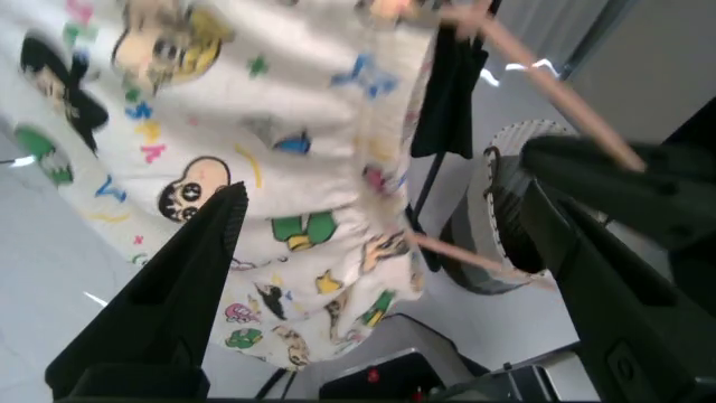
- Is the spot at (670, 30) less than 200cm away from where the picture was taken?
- Yep.
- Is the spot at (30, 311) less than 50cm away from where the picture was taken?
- Nope.
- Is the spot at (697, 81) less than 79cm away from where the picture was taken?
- Nope.
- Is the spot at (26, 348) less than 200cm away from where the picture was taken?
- Yep.
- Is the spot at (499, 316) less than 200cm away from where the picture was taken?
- Yep.
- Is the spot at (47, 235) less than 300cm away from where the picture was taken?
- Yep.
